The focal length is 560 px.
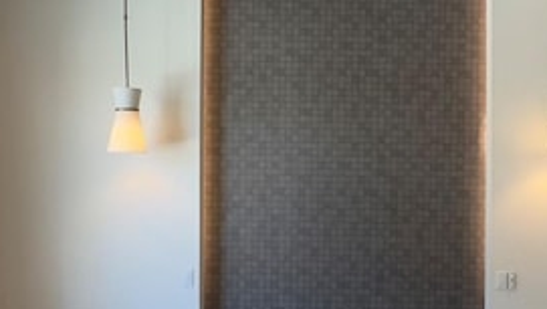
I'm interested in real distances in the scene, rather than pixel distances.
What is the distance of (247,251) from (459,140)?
1.46 meters

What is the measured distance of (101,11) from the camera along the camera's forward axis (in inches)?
135

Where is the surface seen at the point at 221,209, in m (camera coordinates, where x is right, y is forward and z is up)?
(-0.30, 3.44, -0.34)

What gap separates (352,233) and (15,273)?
201 cm

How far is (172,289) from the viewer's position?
11.0ft

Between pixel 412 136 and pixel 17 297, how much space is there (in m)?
2.54

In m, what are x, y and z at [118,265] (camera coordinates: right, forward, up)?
(-0.89, 3.38, -0.66)

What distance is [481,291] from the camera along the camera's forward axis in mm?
3256

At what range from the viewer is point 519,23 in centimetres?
314

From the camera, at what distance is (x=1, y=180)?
3473 millimetres

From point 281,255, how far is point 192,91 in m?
1.11

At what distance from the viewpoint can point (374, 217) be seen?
3321mm

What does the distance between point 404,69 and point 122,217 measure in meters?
1.90

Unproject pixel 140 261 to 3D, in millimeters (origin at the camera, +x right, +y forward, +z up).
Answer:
(-765, 3367, -635)

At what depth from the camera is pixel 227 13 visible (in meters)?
3.44

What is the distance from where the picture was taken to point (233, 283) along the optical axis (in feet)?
11.2

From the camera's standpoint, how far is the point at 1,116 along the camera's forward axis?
348cm

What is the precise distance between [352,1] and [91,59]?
5.20 feet
